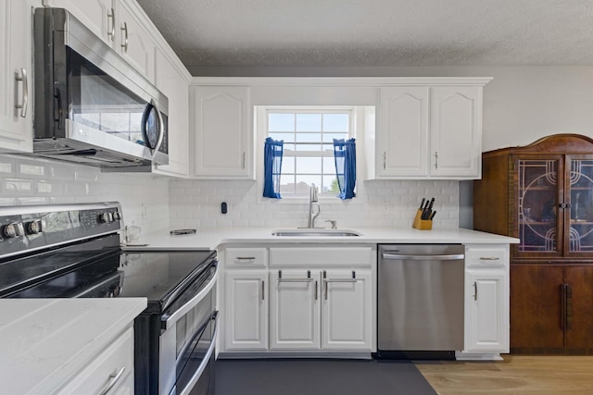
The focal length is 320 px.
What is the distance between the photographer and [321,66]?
2.96m

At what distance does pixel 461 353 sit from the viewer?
238 centimetres

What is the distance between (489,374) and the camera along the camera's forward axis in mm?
2225

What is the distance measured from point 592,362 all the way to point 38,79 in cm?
370

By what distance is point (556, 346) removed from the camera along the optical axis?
2.45m

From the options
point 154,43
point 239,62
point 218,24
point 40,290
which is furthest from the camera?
point 239,62

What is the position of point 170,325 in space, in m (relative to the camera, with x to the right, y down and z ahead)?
(-0.42, 0.43, 1.06)

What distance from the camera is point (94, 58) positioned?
1.16m

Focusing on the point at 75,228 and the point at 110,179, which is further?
the point at 110,179

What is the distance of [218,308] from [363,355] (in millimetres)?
1133

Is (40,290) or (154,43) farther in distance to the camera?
(154,43)

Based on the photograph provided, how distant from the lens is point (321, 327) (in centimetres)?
230

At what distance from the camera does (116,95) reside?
1309mm

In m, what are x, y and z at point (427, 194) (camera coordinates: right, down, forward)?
(1.23, -0.03, 2.99)

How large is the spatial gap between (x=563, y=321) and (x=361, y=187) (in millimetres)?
1859

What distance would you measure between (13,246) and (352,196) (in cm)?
239

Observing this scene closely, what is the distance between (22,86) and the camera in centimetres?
94

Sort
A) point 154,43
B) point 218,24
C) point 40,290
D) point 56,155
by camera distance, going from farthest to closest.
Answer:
point 218,24, point 154,43, point 56,155, point 40,290

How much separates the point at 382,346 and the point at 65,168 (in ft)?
7.44

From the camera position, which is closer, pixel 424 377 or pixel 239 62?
pixel 424 377

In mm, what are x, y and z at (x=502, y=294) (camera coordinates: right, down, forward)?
(1496, 706, 2311)

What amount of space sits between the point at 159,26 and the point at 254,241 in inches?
66.9

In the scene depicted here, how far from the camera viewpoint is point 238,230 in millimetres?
2686
